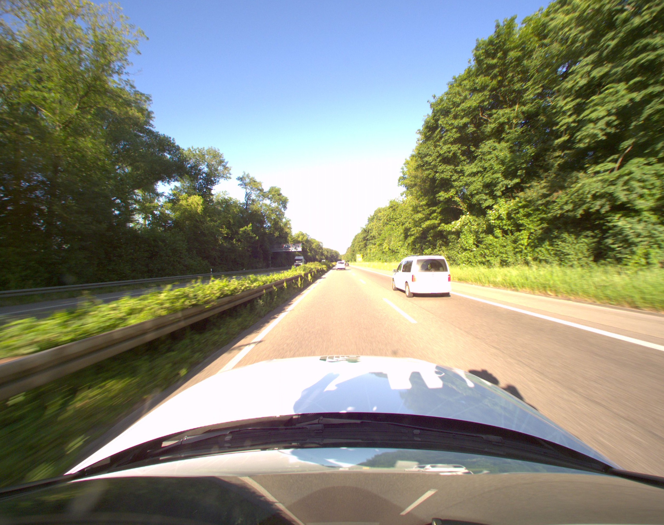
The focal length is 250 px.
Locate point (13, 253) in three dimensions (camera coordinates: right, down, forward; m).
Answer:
(-18.50, -0.40, 14.22)

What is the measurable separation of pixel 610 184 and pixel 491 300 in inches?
295

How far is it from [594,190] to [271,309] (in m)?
14.1

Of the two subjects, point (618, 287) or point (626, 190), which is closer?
point (618, 287)

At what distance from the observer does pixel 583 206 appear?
36.9ft

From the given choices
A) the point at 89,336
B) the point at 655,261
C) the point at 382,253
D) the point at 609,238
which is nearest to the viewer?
the point at 89,336

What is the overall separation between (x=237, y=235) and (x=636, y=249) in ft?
169

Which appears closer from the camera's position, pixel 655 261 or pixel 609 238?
pixel 655 261

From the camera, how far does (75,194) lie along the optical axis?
17365mm

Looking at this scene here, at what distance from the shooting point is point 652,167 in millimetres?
9615

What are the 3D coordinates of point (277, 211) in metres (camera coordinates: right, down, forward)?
(-14.49, -11.87, 60.62)

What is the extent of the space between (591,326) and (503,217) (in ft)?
52.2

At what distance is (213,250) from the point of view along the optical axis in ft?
131

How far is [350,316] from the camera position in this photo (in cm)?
705

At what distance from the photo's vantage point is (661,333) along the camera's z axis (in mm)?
4949

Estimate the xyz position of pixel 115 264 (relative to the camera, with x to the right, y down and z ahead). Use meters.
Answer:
(-18.38, 0.29, 20.68)

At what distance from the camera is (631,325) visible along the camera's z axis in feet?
18.4

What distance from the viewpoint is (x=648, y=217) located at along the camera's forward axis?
32.5 feet

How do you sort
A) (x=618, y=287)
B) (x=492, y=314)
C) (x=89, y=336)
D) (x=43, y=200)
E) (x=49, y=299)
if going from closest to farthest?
1. (x=89, y=336)
2. (x=492, y=314)
3. (x=618, y=287)
4. (x=49, y=299)
5. (x=43, y=200)

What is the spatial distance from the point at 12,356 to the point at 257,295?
586cm

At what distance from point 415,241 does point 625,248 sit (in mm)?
26961

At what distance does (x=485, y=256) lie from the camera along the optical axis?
21149 millimetres

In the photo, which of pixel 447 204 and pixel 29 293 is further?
pixel 447 204
